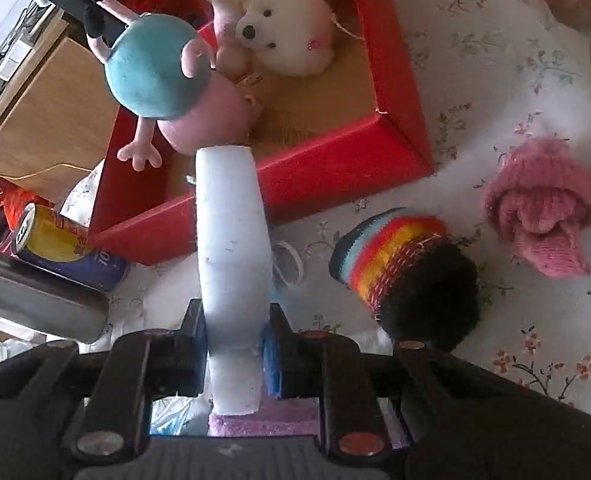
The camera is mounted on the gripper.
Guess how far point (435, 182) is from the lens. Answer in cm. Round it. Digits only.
25
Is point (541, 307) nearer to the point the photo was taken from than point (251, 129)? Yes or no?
Yes.
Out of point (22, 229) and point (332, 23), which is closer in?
point (332, 23)
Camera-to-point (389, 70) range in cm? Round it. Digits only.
23
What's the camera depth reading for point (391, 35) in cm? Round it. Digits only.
27
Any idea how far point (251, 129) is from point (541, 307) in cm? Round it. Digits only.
26
